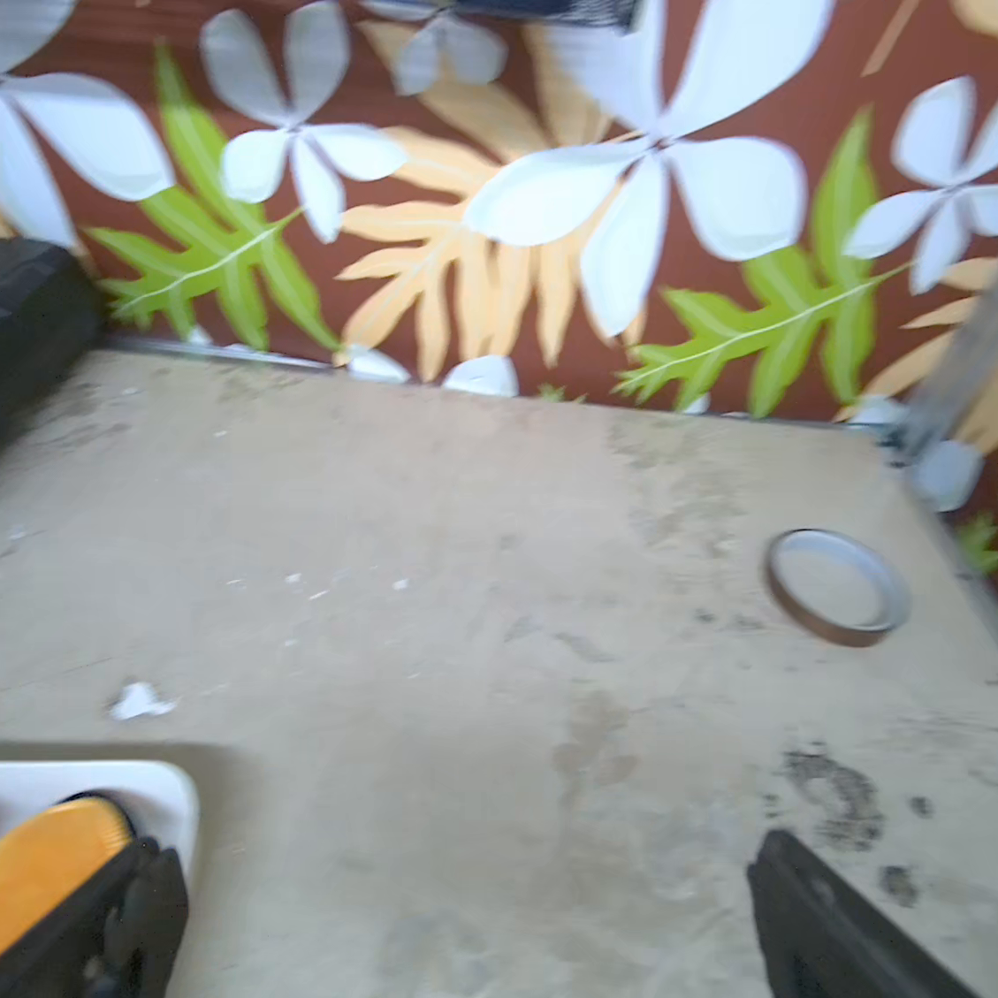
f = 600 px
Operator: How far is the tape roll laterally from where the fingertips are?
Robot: 270 mm to the right, approximately.
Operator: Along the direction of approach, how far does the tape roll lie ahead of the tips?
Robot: The tape roll: 327 mm.
